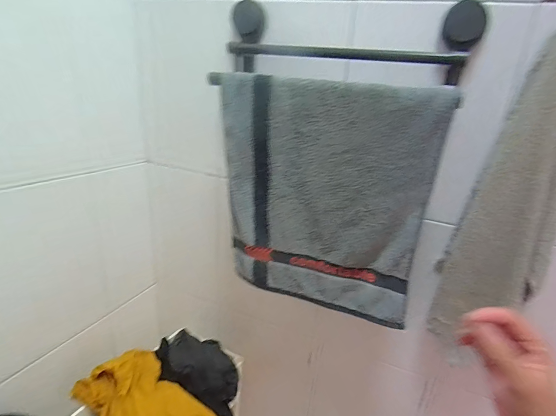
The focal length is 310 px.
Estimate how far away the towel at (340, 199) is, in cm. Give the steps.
Opposite edges: (344, 81), (344, 313)
Physical span ~ 36.0 cm
Span in the image = 313 - 81 = 232 px
Distance = focal length * physical span / span in the image = 310 * 36.0 / 232 = 48.1 cm
